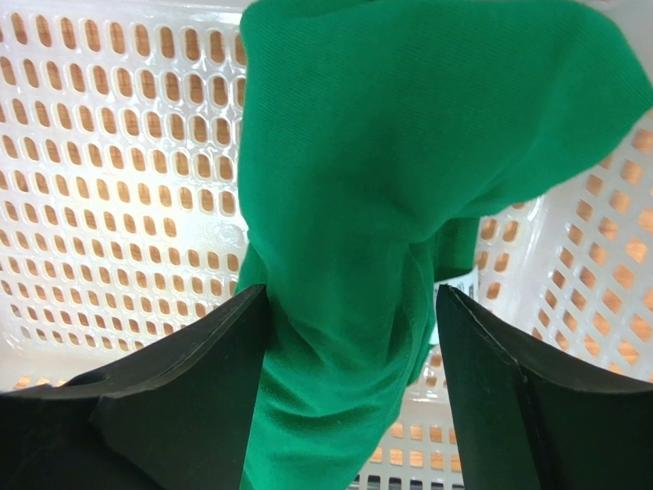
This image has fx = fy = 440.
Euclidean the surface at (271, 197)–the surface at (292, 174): 0.4 inches
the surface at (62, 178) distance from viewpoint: 8.3 inches
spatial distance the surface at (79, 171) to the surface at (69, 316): 3.7 inches
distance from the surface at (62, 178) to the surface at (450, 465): 10.6 inches
